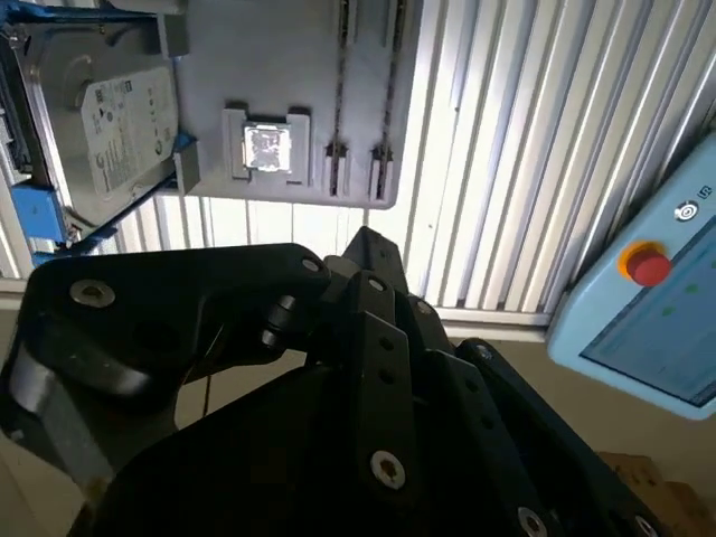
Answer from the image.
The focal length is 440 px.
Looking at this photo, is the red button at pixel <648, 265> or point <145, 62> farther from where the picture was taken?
the red button at pixel <648, 265>

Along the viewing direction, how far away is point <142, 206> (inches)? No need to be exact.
15 inches

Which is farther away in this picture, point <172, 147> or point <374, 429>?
point <172, 147>

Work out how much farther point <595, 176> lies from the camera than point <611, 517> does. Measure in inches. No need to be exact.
11 inches

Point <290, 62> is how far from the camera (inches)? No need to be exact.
12 inches

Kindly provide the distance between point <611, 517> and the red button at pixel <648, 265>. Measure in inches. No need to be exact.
13 inches

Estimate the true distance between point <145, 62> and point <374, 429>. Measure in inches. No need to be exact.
11 inches

